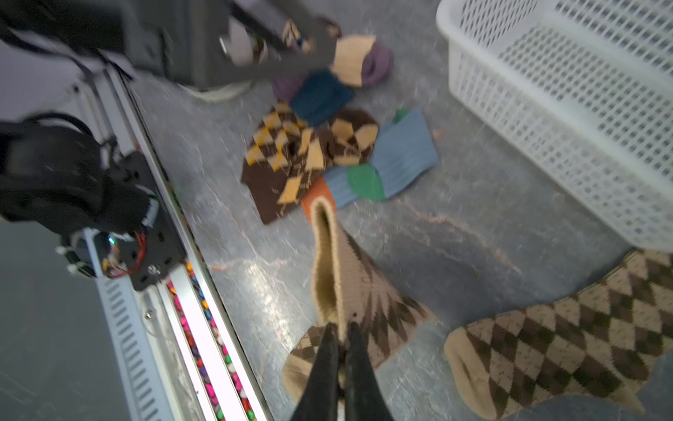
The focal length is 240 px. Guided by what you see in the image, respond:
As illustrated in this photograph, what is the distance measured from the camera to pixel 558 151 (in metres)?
0.240

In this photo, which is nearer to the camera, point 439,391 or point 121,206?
point 439,391

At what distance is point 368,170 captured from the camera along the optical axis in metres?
0.296

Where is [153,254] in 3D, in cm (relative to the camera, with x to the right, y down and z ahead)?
(-23.7, 5.9, 30.2)

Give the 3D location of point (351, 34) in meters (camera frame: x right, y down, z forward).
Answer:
(0.023, -0.263, 0.392)

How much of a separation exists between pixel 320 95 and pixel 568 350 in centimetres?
38.1

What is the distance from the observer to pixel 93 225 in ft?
0.820

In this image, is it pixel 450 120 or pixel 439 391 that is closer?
pixel 439 391

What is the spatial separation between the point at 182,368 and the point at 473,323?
1.063 feet

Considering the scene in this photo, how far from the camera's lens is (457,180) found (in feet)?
0.974

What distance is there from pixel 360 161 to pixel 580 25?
353 millimetres

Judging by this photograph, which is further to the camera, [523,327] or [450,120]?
[450,120]

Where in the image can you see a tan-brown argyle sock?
(349, 277)

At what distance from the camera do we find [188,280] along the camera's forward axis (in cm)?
29.9

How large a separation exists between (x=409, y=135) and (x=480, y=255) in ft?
0.511

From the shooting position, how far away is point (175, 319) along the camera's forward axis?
287mm

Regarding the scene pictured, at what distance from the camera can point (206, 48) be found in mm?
95

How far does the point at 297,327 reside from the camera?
267 millimetres
